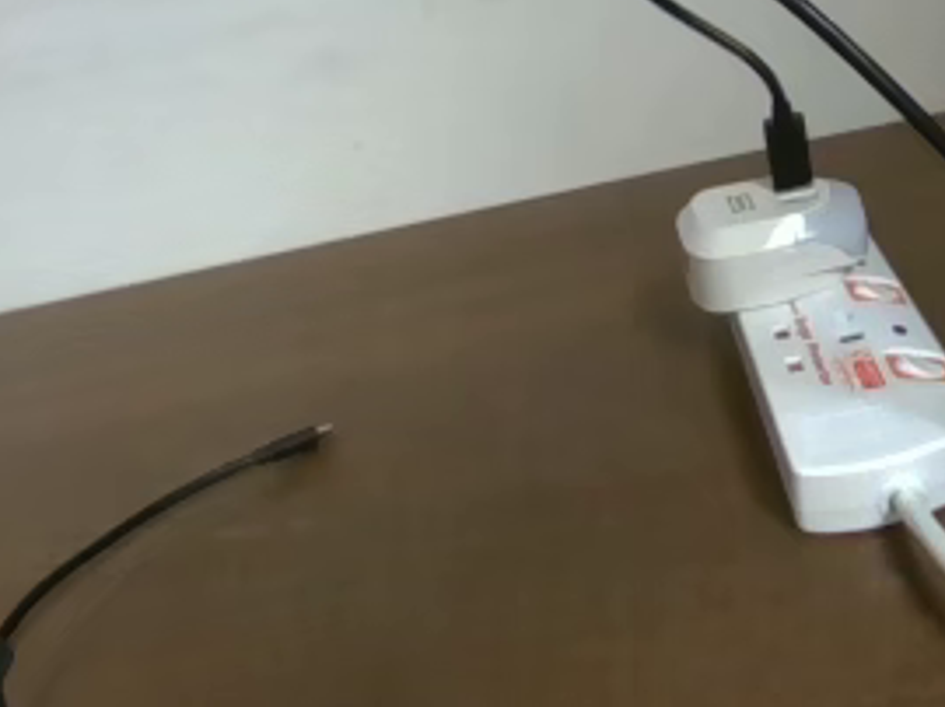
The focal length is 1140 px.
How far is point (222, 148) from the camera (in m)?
0.60
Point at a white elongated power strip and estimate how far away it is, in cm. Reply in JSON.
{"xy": [876, 421], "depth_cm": 35.4}
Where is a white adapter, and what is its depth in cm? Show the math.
Position in the image: (775, 243)
Edges: (689, 256), (861, 222)
Span in pixels = sqrt((861 - 689)**2 + (256 - 222)**2) = 175 px
Actual span ~ 6.6 cm
Depth = focal length * actual span / span in pixels = 1140 * 6.6 / 175 = 43.0 cm
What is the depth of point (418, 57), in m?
0.59
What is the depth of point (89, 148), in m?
0.60
